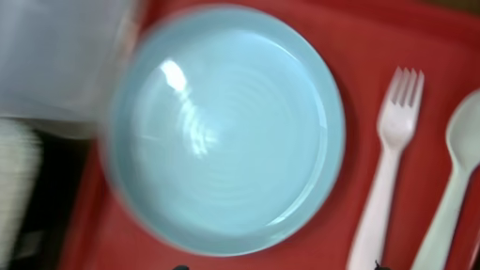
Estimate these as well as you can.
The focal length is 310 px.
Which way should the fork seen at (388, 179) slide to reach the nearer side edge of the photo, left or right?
Right.

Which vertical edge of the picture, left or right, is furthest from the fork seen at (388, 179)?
Left.

